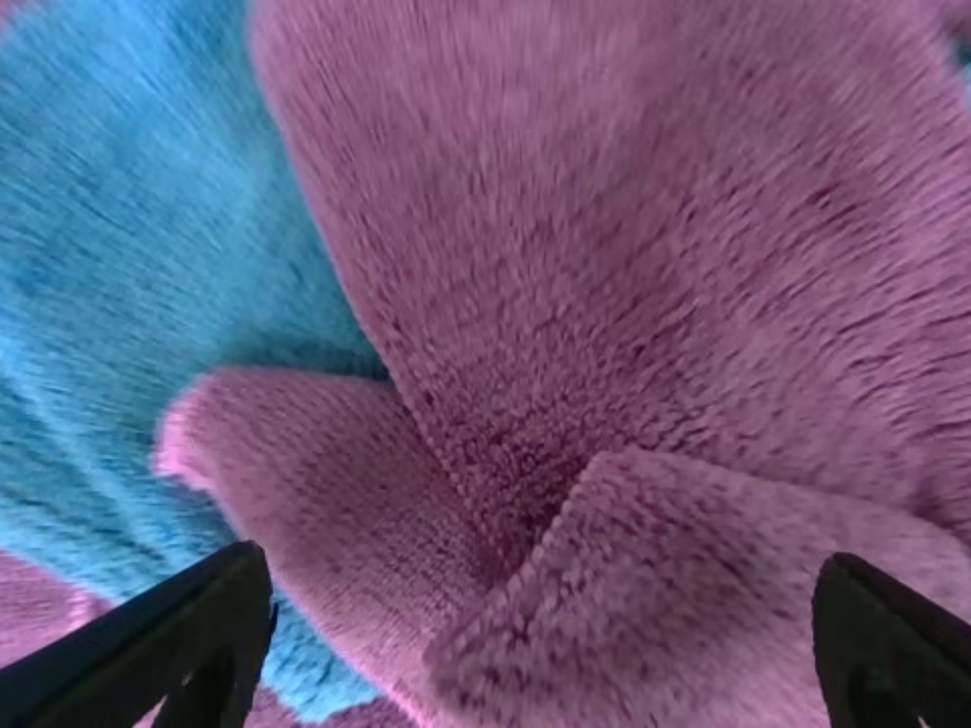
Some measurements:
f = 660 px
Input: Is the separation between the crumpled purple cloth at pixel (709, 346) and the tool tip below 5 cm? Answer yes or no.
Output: no
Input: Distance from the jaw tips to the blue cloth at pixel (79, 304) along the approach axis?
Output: Roughly 4.4 cm.
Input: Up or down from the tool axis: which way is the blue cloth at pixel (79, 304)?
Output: Go up.
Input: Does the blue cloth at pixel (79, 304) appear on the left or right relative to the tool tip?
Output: Looks like left.
